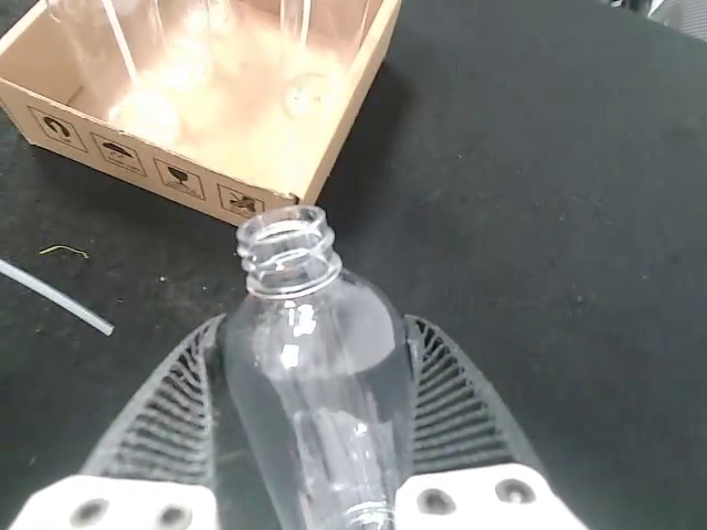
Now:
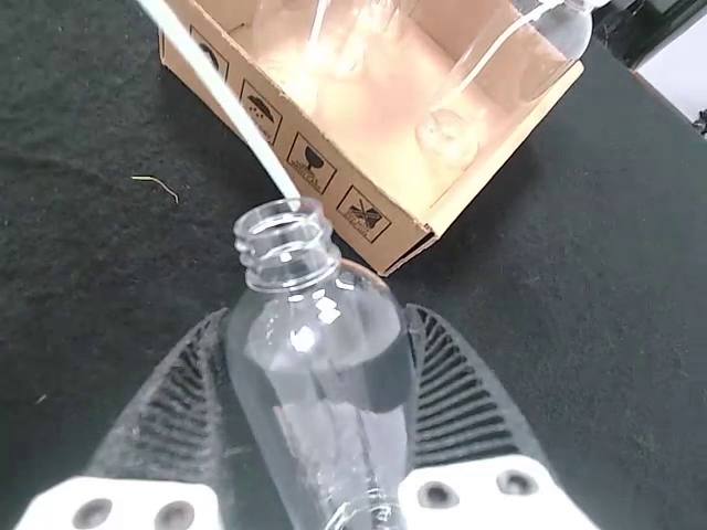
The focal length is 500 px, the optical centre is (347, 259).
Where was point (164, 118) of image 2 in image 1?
[50, 191]
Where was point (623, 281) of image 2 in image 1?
[523, 160]
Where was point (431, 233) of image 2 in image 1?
[296, 198]
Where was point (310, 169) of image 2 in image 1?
[183, 183]
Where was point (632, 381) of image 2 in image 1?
[556, 247]
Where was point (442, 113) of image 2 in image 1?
[300, 77]
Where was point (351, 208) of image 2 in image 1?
[231, 202]
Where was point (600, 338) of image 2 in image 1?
[514, 220]
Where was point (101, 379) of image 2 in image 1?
[75, 428]
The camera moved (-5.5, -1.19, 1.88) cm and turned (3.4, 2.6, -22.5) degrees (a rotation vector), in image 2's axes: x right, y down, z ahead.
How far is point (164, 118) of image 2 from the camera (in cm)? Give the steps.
Same point in image 1: (50, 191)
Lens distortion: small
Corrected for the turn = (50, 191) rotated by (-3.4, -2.6, 22.5) degrees = (67, 105)
Disparity in x = 67 - 164 = -97 px
Pixels from centre = 67 - 347 = -280 px
Depth = (focal length * move right - pixels from centre * move ahead) / disparity = (500 * (-5.5) - (-280) * 1.88) / (-97) = (-2750 - (-526.4)) / (-97) = -2223.6 / (-97) = 22.9 cm
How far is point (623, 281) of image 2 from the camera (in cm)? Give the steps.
Same point in image 1: (523, 160)
Lens distortion: small
Corrected for the turn = (523, 160) rotated by (-3.4, -2.6, 22.5) degrees = (516, 260)
Disparity in x = 516 - 623 = -107 px
Pixels from centre = 516 - 347 = 169 px
Depth = (focal length * move right - pixels from centre * move ahead) / disparity = (500 * (-5.5) - 169 * 1.88) / (-107) = (-2750 - 317.72) / (-107) = -3067.72 / (-107) = 28.7 cm
